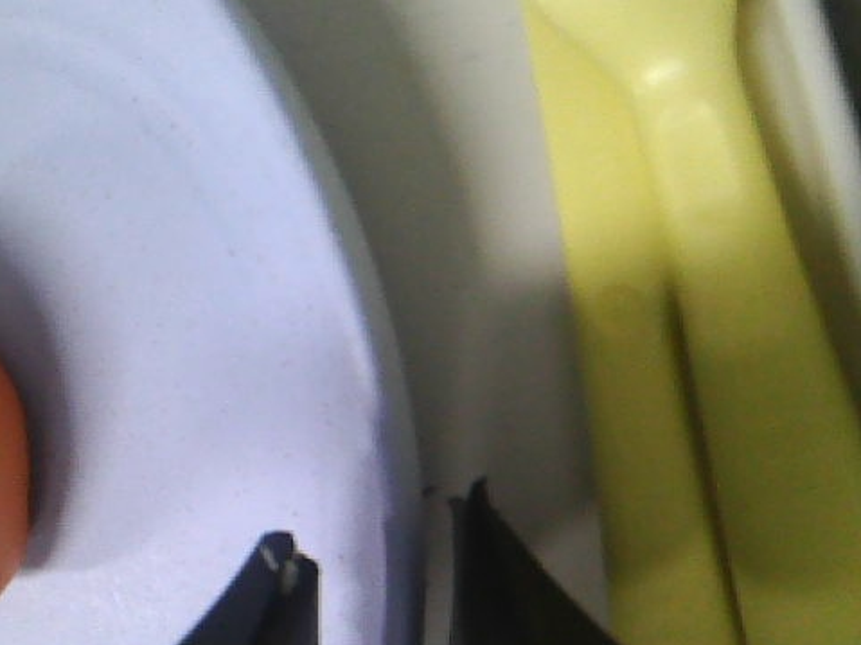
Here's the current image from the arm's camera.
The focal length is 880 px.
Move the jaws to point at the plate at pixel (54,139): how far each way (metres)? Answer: 0.060 metres to the left / 0.050 metres up.
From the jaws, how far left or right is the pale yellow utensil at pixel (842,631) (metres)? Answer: 0.049 metres to the right.
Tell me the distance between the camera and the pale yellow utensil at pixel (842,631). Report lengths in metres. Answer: 0.098 metres.
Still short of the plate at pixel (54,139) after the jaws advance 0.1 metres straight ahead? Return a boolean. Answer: False
